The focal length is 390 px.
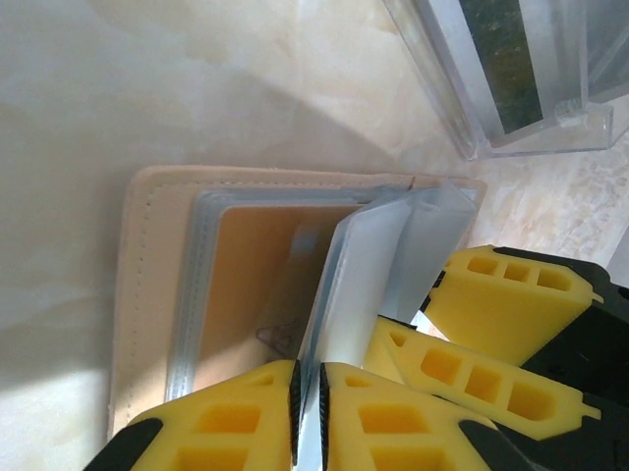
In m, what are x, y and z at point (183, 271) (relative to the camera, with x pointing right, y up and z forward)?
(-0.030, -0.008, 0.095)

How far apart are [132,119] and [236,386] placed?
5.6cm

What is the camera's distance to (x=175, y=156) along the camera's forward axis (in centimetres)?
8.2

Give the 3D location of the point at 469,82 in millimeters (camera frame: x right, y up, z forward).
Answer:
(53, 51, 126)

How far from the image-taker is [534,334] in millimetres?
139

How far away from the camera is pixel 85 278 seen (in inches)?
3.14

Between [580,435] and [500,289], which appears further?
[500,289]

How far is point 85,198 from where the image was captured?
0.242ft

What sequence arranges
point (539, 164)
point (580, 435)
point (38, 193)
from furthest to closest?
point (539, 164) > point (580, 435) > point (38, 193)

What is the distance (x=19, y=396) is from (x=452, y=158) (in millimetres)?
156

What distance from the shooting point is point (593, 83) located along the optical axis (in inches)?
5.02

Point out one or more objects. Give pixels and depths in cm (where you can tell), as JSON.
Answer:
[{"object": "upright sleeve leaf", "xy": [344, 285], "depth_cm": 9.5}, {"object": "clear plastic case", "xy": [511, 78]}]

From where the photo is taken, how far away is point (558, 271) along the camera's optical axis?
0.454ft

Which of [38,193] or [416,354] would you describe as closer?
[38,193]

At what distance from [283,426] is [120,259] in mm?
49

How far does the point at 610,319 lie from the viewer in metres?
0.12

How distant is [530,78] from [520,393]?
0.319ft

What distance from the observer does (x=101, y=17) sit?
0.07 m
